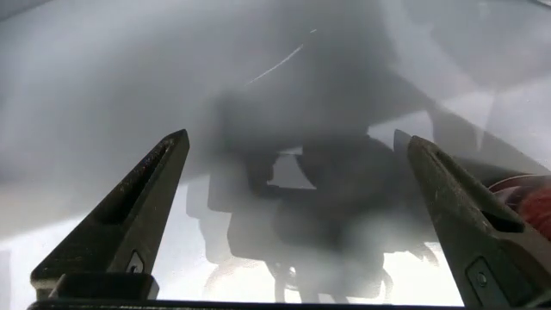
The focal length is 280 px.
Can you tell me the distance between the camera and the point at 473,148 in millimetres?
135

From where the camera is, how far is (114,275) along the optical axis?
64 mm

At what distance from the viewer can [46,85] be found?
7.15 inches

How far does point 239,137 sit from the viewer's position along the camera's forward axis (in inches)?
6.12

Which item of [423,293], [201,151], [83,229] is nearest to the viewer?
[83,229]

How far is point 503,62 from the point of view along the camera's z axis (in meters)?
0.140

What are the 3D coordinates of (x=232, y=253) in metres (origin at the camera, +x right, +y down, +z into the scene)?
(-0.022, 0.049, 0.145)

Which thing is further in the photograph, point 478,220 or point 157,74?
point 157,74

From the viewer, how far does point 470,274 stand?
0.085 metres

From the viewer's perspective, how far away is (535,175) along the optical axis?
0.128m

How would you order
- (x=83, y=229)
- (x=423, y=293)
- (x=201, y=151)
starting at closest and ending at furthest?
1. (x=83, y=229)
2. (x=423, y=293)
3. (x=201, y=151)

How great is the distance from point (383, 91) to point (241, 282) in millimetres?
123

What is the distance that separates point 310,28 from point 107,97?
131 mm

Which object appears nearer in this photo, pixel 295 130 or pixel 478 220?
pixel 478 220

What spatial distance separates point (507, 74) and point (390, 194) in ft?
0.276

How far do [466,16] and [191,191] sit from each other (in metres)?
0.174

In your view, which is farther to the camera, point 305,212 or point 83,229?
point 305,212

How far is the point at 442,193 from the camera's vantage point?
0.099 m

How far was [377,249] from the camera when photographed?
13.4 centimetres

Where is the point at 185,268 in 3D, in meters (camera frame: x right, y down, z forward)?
(-0.047, 0.058, 0.147)

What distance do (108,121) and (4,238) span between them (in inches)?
3.77

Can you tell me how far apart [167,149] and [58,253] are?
5.1 centimetres

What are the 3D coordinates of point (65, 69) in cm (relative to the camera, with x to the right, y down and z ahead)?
(-13.7, -5.8, 18.1)
